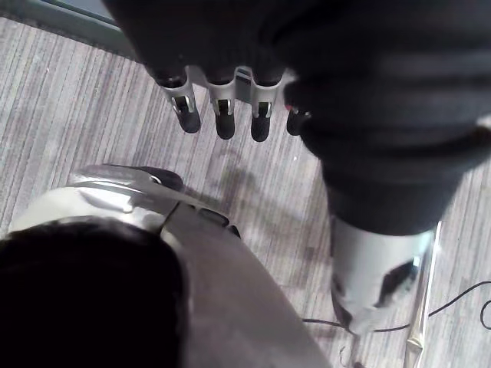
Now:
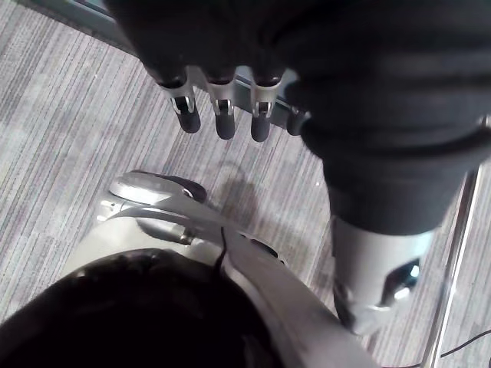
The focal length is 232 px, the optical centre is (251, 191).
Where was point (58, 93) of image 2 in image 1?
[11, 93]
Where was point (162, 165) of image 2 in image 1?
[131, 156]
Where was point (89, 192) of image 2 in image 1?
hidden
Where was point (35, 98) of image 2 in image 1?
out of view
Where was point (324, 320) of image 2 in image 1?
[259, 278]
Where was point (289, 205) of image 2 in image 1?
[268, 183]
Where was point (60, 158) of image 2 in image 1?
[23, 160]
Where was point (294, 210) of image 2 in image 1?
[273, 187]
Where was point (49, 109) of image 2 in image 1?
[4, 110]
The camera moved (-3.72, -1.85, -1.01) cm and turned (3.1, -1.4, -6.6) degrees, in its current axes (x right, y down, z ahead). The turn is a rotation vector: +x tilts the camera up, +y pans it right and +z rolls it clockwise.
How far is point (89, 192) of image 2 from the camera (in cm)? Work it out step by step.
Match in image 1: hidden, so can't triangulate
Depth by eye ~ 51.3 cm
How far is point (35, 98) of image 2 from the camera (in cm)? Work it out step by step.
Match in image 1: out of view, so can't triangulate
Depth by eye ~ 49.2 cm
